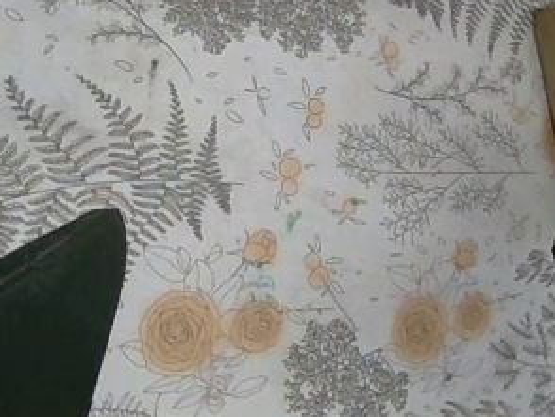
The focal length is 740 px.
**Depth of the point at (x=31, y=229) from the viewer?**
Approx. 0.334 m.

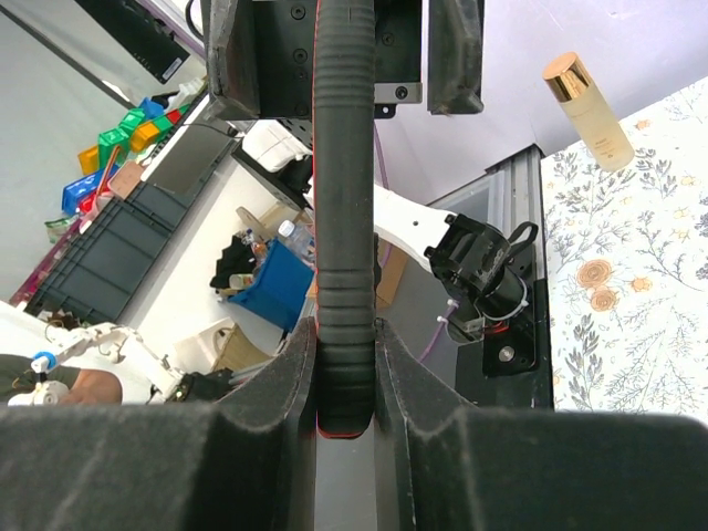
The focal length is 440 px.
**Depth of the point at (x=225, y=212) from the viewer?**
Approx. 2.647 m.

